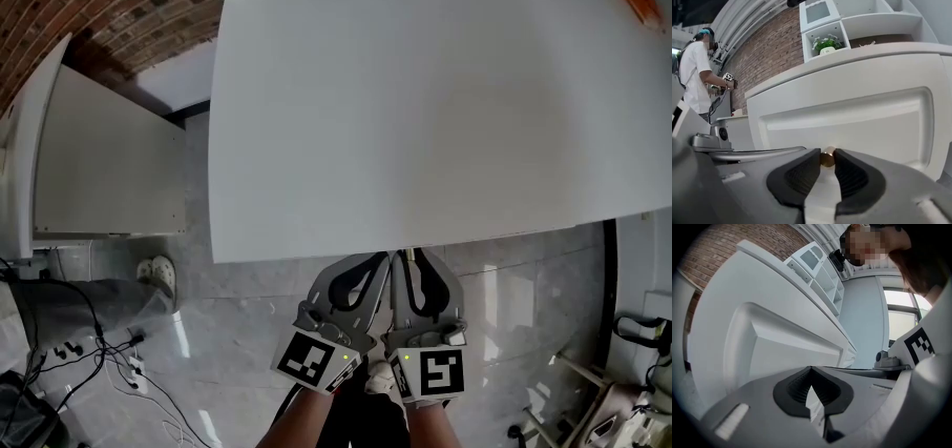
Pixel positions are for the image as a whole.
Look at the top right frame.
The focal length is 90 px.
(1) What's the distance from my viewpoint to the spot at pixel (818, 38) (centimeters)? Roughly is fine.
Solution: 47 centimeters
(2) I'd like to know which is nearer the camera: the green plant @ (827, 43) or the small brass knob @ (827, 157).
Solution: the small brass knob
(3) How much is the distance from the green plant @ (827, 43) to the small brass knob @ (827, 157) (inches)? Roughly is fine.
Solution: 25 inches
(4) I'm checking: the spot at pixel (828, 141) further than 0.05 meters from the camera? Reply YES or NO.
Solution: YES
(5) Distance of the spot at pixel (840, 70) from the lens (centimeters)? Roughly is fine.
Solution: 10 centimeters
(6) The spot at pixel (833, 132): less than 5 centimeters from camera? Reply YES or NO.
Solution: NO
